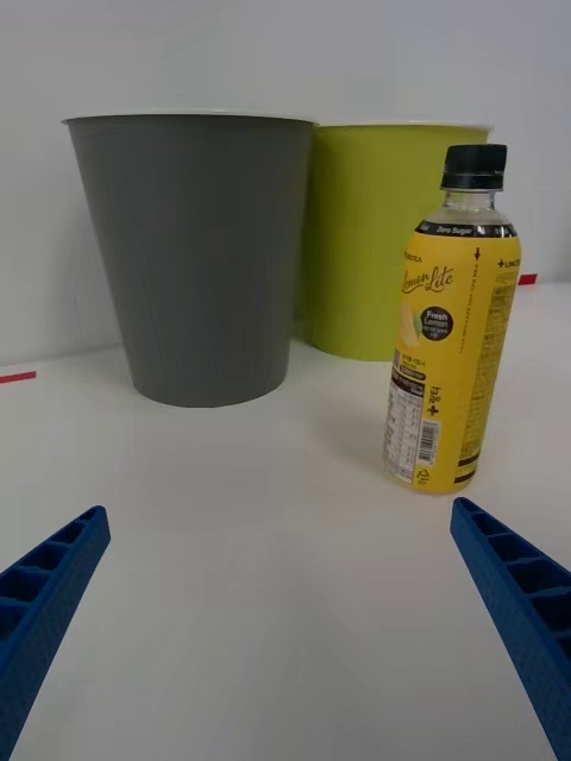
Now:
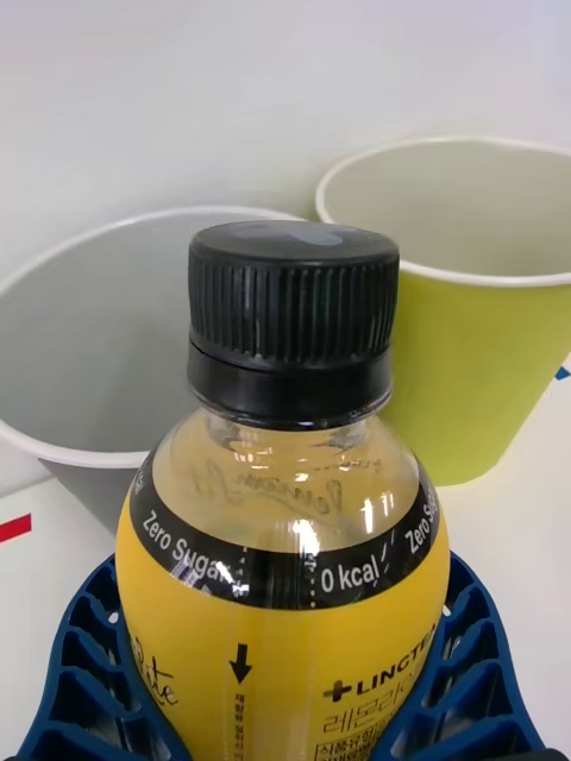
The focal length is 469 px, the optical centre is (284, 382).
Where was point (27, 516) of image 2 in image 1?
[33, 372]
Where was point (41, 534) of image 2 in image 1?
[43, 379]
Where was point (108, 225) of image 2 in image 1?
hidden
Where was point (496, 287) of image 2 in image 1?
[398, 126]
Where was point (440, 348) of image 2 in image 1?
[370, 191]
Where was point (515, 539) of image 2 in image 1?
hidden
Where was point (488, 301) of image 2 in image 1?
[395, 139]
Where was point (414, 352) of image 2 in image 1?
[354, 199]
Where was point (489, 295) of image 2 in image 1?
[395, 134]
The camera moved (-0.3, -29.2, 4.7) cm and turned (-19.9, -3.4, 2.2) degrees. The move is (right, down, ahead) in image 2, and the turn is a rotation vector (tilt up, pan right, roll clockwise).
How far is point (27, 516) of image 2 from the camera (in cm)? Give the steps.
Match in image 1: (33, 372)
Lens distortion: small
Without the rotation = (33, 372) rotated by (19.9, 3.4, -2.2) degrees = (49, 214)
Disparity in y = 214 - 516 = -302 px
Pixels from centre = 214 - 382 = -168 px
Depth = (focal length * move down - pixels from centre * move ahead) / disparity = (469 * (-29.2) - (-168) * 4.7) / (-302) = (-13694.8 - (-789.6)) / (-302) = -12905.2 / (-302) = 42.7 cm
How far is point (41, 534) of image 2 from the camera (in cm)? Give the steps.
Match in image 1: (43, 379)
Lens distortion: small
Without the rotation = (43, 379) rotated by (19.9, 3.4, -2.2) degrees = (61, 221)
Disparity in y = 221 - 534 = -313 px
Pixels from centre = 221 - 382 = -161 px
Depth = (focal length * move down - pixels from centre * move ahead) / disparity = (469 * (-29.2) - (-161) * 4.7) / (-313) = (-13694.8 - (-756.7)) / (-313) = -12938.1 / (-313) = 41.3 cm
